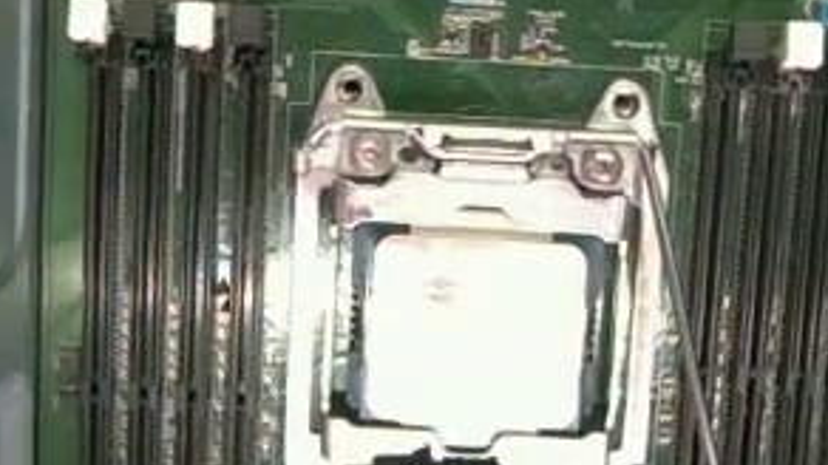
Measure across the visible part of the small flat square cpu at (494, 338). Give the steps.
Physical span ≈ 4.6 cm
Opposite edges: (360, 330), (586, 345)
Span in pixels = √((586 - 360)² + (345 - 330)²) = 226 px
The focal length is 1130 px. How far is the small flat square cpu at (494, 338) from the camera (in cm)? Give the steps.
Depth = focal length · physical span / span in pixels = 1130 · 4.6 / 226 = 23.0 cm
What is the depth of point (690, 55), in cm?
22.9
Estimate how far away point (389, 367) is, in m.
0.228
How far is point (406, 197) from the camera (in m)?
0.226
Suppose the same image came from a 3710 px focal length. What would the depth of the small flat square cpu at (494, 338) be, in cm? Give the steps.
Depth = focal length · physical span / span in pixels = 3710 · 4.6 / 226 = 75.5 cm
